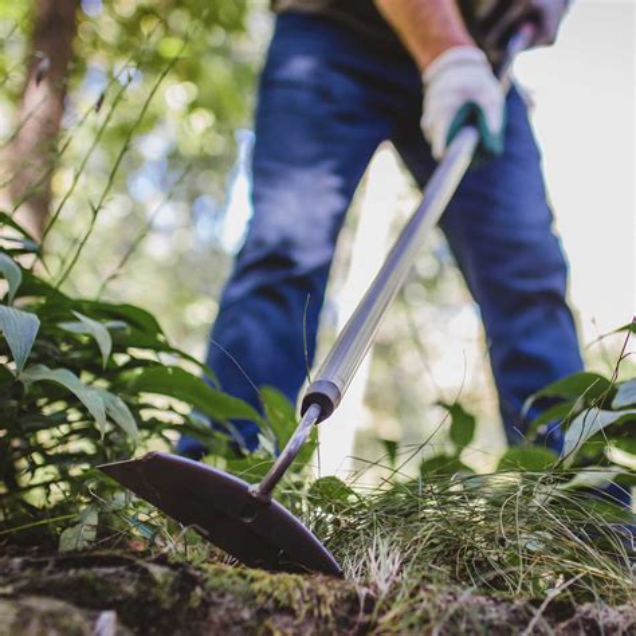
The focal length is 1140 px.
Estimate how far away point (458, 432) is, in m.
1.547
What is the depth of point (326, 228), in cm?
204.6
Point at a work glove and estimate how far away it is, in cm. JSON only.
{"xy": [462, 101], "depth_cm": 198.8}
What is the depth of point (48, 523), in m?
1.375
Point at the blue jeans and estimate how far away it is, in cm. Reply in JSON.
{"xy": [321, 187], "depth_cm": 206.3}
